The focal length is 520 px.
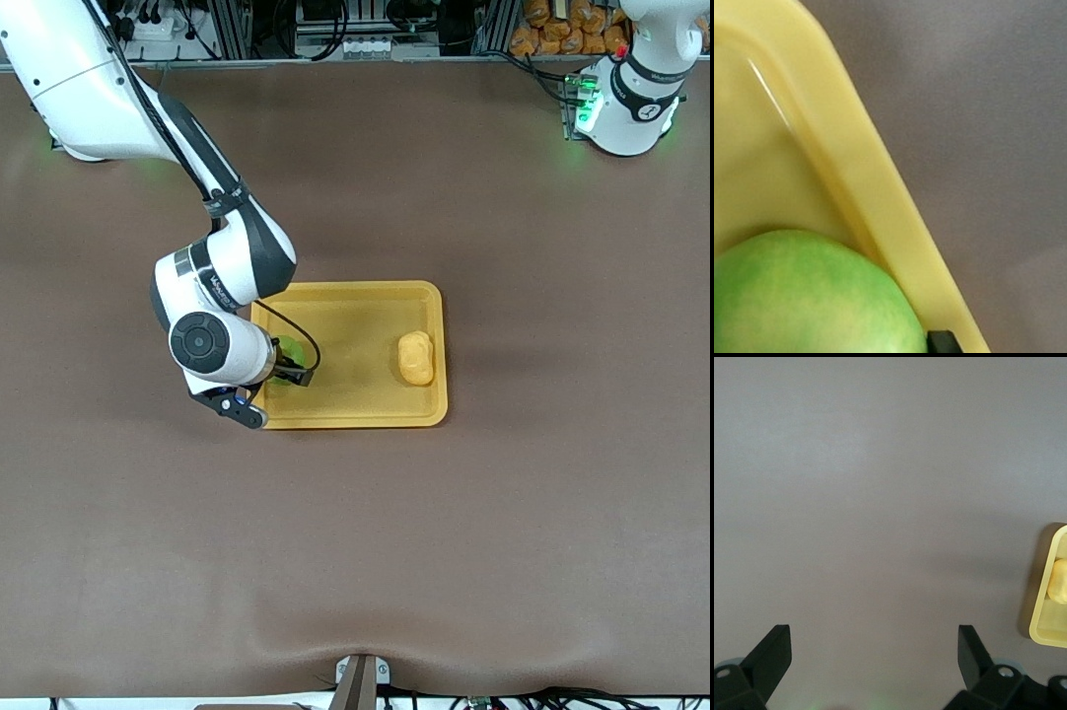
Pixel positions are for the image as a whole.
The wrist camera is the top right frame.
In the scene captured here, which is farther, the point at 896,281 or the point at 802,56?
the point at 896,281

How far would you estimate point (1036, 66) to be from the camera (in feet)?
0.530

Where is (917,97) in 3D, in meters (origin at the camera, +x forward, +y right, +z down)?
(0.160, 0.008, -0.024)

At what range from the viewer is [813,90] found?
0.121 m

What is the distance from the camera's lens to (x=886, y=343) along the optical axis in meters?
0.128

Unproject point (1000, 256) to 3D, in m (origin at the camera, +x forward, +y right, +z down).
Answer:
(0.189, 0.038, 0.028)

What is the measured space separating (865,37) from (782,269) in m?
0.070

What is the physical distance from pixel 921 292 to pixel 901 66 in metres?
0.066

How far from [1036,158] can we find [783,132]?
8.3 centimetres

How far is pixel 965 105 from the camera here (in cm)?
16.3

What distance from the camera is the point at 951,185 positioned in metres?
0.174

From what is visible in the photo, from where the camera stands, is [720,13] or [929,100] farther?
[929,100]

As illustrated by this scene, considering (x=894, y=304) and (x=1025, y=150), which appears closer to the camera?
(x=894, y=304)

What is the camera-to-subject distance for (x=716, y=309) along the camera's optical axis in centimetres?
12.1

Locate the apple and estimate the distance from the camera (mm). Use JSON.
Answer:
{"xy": [785, 348], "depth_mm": 117}

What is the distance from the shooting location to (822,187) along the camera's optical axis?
16.1 cm

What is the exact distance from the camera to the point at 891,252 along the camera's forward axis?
14.3 centimetres
